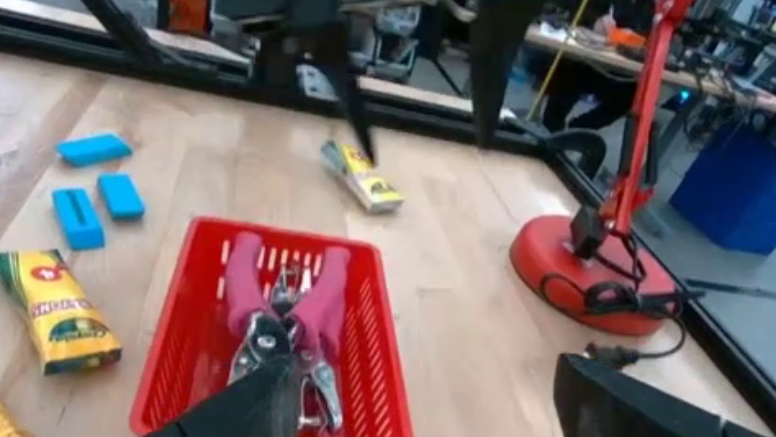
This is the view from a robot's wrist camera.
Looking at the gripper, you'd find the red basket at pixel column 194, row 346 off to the left in this shot.
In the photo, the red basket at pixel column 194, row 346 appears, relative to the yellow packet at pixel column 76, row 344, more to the right.
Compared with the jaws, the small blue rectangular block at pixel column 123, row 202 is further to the left in the image.
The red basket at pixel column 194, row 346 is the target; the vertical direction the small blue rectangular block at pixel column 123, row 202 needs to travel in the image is down.
